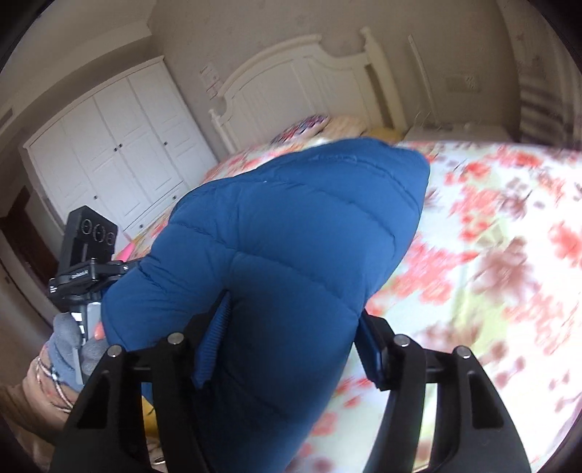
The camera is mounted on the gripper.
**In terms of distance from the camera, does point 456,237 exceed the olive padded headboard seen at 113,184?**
I can't find the olive padded headboard in this picture.

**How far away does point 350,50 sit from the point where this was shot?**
Point 350,50 sits about 76.6 cm away.

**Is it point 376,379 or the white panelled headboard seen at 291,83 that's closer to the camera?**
Should be point 376,379.

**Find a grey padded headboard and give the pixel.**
I don't see any grey padded headboard in this image.

